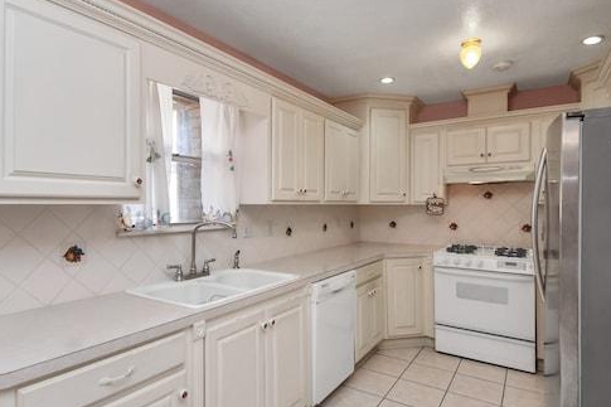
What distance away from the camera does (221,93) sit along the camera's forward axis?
204cm

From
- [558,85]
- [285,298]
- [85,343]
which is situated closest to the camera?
[85,343]

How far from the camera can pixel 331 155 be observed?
3.21 meters

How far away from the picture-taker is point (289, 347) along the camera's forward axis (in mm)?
2066

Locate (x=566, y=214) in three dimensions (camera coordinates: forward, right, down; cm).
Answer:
(166, 118, 5)

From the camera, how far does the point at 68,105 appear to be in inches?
52.2

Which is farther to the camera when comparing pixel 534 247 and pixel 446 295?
pixel 446 295

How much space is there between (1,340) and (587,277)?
7.51 feet

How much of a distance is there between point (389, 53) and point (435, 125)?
4.13ft

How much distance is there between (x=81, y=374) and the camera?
3.59 ft

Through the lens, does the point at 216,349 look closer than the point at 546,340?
Yes

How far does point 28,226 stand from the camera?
1484 millimetres

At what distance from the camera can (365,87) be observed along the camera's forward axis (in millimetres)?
3513

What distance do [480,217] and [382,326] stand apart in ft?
4.94

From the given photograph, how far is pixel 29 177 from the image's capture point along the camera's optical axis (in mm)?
1228

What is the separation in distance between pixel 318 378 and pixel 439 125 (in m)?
2.68

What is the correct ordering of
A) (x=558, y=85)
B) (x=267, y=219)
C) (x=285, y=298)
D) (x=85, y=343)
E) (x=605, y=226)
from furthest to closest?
(x=558, y=85) → (x=267, y=219) → (x=285, y=298) → (x=605, y=226) → (x=85, y=343)

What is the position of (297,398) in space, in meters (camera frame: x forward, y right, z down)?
(2.14, -0.05, 1.16)

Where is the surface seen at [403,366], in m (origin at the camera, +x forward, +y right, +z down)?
(3.08, 0.83, 1.38)

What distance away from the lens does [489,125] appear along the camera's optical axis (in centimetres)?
346

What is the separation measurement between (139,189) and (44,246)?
465 mm

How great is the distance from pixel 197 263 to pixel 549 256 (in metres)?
1.98

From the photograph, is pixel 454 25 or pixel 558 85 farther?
pixel 558 85
